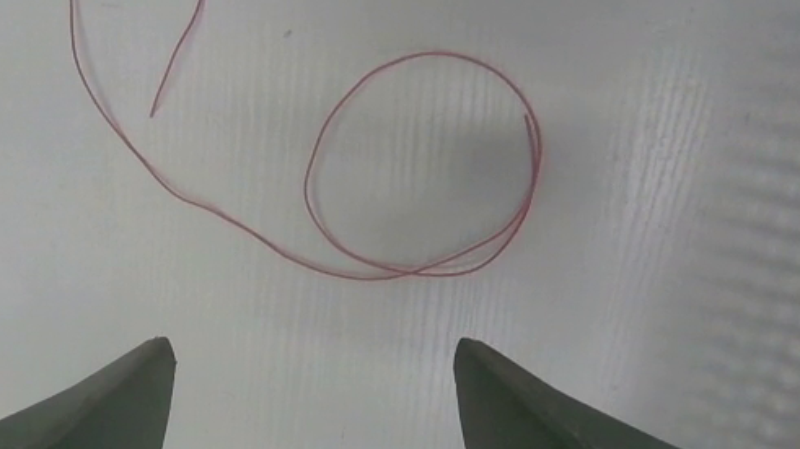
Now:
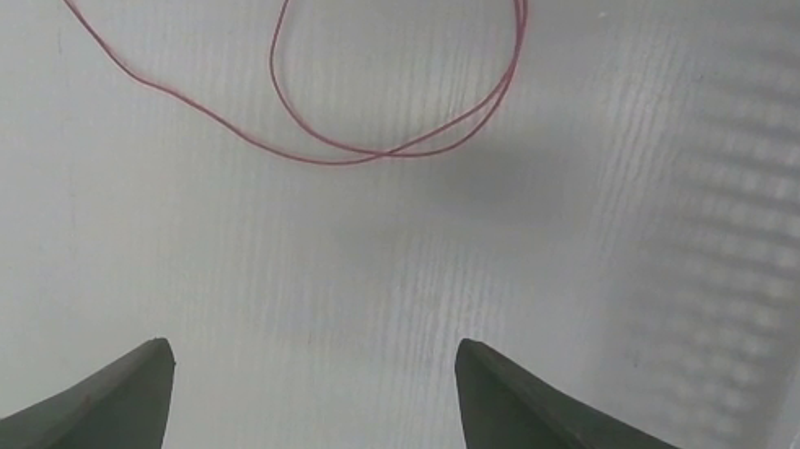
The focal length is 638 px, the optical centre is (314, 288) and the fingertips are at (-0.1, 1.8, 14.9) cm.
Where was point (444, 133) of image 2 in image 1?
[467, 256]
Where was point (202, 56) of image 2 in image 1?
[240, 179]
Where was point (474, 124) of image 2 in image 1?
[495, 249]
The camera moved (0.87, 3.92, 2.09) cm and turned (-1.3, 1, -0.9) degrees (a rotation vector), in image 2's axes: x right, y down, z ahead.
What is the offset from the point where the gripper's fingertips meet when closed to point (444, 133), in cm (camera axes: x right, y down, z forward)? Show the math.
Match in image 1: (467, 256)
Lens distortion: small
Corrected for the turn = (467, 256) rotated by (1.3, -1, 0.9) degrees = (456, 244)
Shift in y = 244 - 133 = 111 px
Pixels from centre = 244 - 288 = -44 px
Depth = (focal length · move down - pixels from centre · move ahead) / shift = (638 · 3.92 - (-44) · 2.09) / 111 = (2500.96 - (-91.96)) / 111 = 2592.92 / 111 = 23.4 cm
Right of the camera = (x - centre x) · depth / focal length = (444 - 314) · 23.4 / 638 = 4.8 cm
Down from the camera = (y - centre y) · depth / focal length = (133 - 288) · 23.4 / 638 = -5.7 cm
From the fingertips = (right, down, depth) - fingertips = (4.8, -5.7, 23.4) - (-0.1, 1.8, 14.9) = (4.9, -7.5, 8.5) cm
Would closing now pinch that exact spot? no
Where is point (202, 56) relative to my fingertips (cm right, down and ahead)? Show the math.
Match in image 1: (240, 179)
Lens distortion: small
Corrected for the turn = (240, 179) rotated by (1.3, -1, 0.9) degrees = (230, 163)
Shift in y = 163 - 56 = 107 px
Pixels from centre = 163 - 288 = -125 px
Depth = (focal length · move down - pixels from centre · move ahead) / shift = (638 · 3.92 - (-125) · 2.09) / 107 = (2500.96 - (-261.25)) / 107 = 2762.21 / 107 = 25.8 cm
Right of the camera = (x - centre x) · depth / focal length = (202 - 314) · 25.8 / 638 = -4.5 cm
Down from the camera = (y - centre y) · depth / focal length = (56 - 288) · 25.8 / 638 = -9.4 cm
From the fingertips = (right, down, depth) - fingertips = (-4.5, -9.4, 25.8) - (-0.1, 1.8, 14.9) = (-4.4, -11.2, 10.9) cm
Would closing now pinch that exact spot? no
